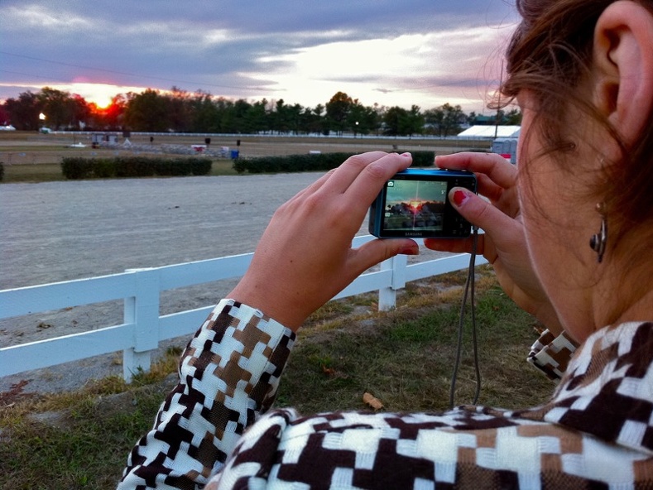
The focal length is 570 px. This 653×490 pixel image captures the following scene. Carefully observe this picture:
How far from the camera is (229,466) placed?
23.7 inches

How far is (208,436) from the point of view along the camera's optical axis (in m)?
0.90

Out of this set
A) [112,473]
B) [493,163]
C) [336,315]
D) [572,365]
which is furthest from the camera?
[336,315]

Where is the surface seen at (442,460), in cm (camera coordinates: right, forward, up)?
(11, 55, -21)

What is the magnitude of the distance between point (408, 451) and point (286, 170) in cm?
3833

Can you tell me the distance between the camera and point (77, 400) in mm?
3941

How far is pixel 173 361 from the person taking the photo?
481cm

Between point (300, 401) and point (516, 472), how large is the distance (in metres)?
3.80

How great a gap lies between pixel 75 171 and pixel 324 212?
3062 centimetres

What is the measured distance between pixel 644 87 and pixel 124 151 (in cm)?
6244

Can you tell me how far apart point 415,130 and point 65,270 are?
6819cm

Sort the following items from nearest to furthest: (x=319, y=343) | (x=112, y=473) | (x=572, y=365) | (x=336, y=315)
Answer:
(x=572, y=365)
(x=112, y=473)
(x=319, y=343)
(x=336, y=315)

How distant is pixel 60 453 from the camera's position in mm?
3380

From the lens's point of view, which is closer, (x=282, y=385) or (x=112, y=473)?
(x=112, y=473)

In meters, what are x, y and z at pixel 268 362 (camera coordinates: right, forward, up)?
(-0.09, 0.91, -0.19)

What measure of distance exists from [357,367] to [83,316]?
3714 mm

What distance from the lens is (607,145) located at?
2.05 ft

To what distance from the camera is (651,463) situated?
509 mm

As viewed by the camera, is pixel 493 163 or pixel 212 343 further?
pixel 493 163

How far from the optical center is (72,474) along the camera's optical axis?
10.5 feet

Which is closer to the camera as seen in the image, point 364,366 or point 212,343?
point 212,343

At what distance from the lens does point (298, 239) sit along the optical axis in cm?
101

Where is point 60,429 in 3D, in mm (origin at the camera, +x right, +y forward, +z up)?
(-1669, 3587, -1157)
